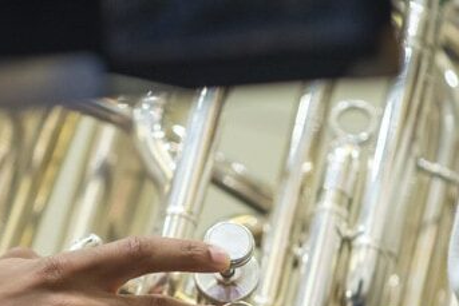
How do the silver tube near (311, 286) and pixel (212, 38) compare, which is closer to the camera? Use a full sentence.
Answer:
When the silver tube near (311, 286) and pixel (212, 38) are compared by distance to the camera, the closer is the silver tube near (311, 286).
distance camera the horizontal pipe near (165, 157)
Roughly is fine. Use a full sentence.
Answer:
From where the picture was taken, the horizontal pipe near (165, 157) is about 5 ft away.
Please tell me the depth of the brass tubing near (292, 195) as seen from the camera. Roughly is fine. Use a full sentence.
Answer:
The brass tubing near (292, 195) appears at a camera distance of 5 ft.
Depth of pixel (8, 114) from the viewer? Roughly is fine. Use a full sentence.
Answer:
The scene depth at pixel (8, 114) is 5 ft.
